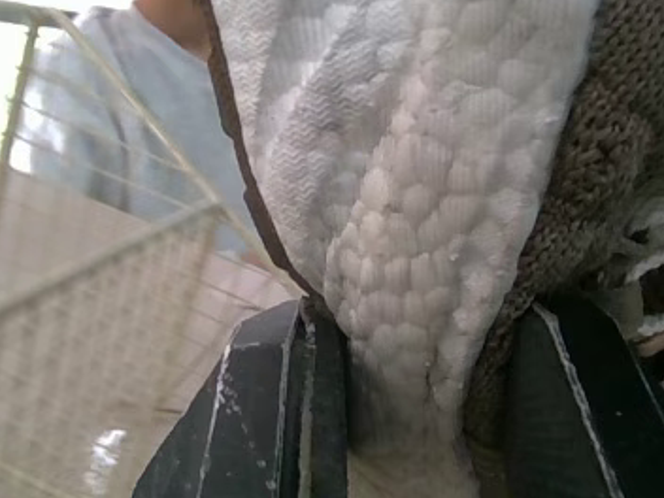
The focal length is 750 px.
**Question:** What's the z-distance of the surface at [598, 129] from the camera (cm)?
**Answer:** About 6.9 cm.

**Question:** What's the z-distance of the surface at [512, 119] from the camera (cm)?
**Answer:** About 6.8 cm.

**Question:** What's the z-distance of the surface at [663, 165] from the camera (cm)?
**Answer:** About 7.5 cm.

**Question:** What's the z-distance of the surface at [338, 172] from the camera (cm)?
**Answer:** About 7.7 cm.

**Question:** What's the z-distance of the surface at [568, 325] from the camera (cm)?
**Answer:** About 7.2 cm.

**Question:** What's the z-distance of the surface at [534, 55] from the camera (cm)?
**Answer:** About 6.6 cm.

